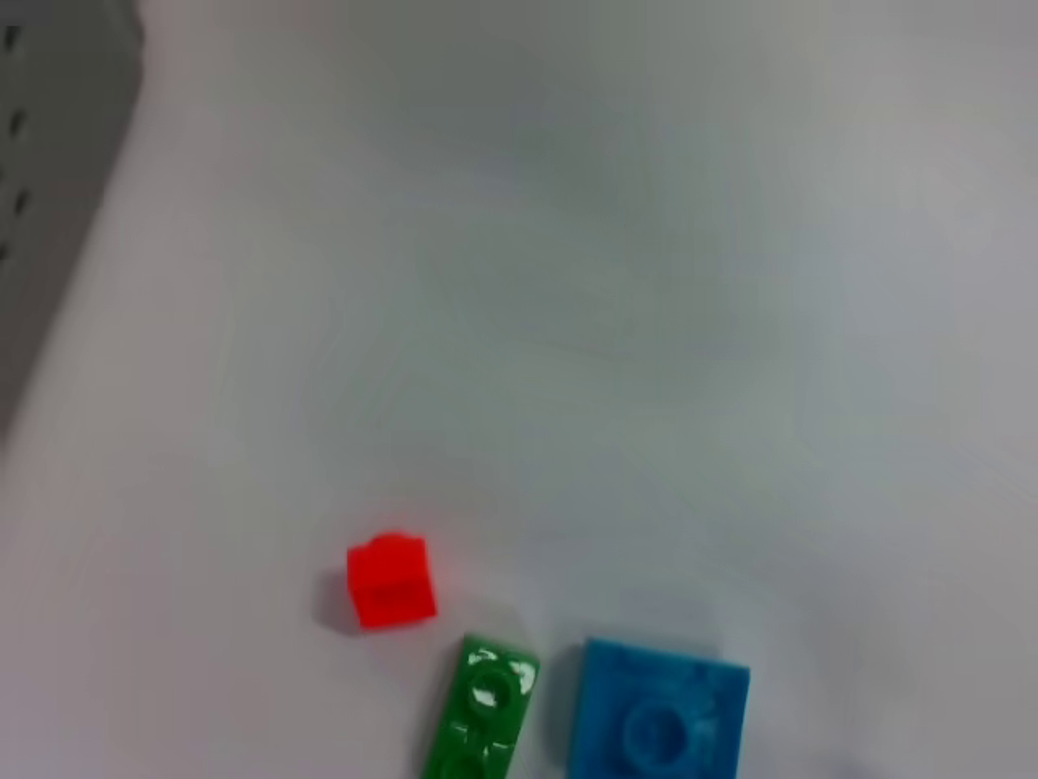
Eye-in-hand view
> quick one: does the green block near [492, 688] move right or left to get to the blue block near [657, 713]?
Right
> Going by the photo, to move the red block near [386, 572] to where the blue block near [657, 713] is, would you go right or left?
Right
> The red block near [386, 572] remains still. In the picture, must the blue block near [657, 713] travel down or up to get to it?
Up
